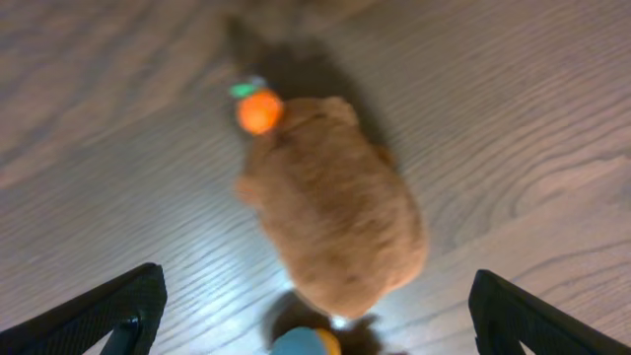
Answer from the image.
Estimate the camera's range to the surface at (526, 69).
21 centimetres

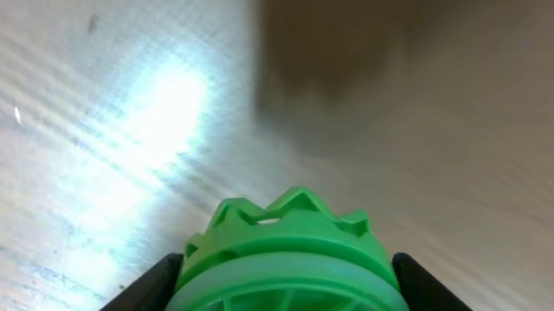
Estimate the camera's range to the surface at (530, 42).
13 centimetres

